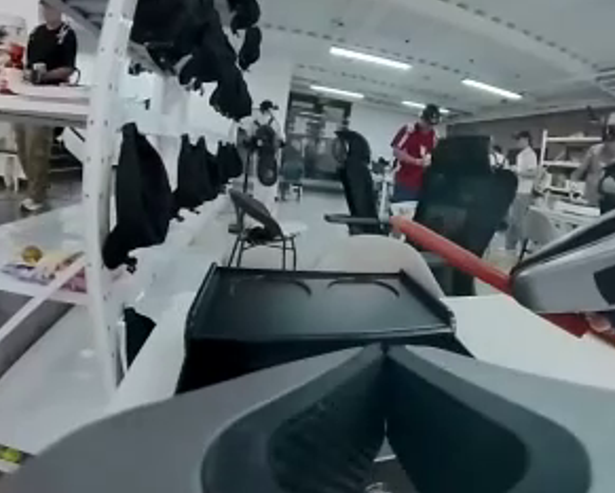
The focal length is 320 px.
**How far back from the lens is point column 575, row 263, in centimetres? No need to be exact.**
12 centimetres.

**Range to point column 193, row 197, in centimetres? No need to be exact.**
94 centimetres or so.

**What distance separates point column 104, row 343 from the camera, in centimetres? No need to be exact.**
I'd estimate 57 centimetres.

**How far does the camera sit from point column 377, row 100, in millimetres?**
That's 4441 millimetres.

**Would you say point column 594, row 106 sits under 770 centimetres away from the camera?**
Yes

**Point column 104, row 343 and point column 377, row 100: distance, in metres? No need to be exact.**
Estimated: 4.77 metres.

